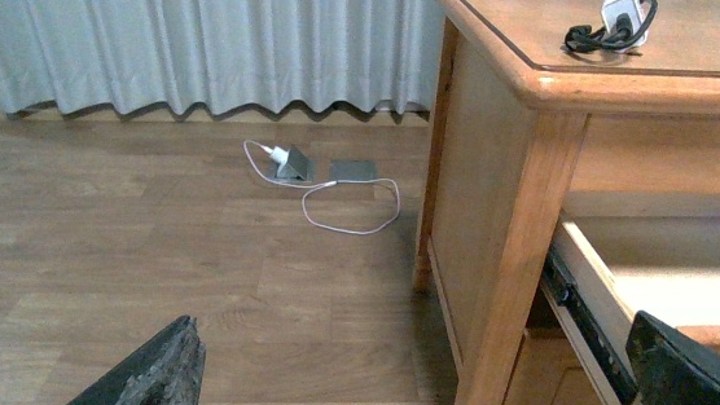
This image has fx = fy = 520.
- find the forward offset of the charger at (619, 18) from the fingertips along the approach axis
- I'd say 29.8 cm.
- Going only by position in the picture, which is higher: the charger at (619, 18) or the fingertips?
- The charger at (619, 18) is higher in the picture.
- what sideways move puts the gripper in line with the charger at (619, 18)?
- 16.9 cm right.
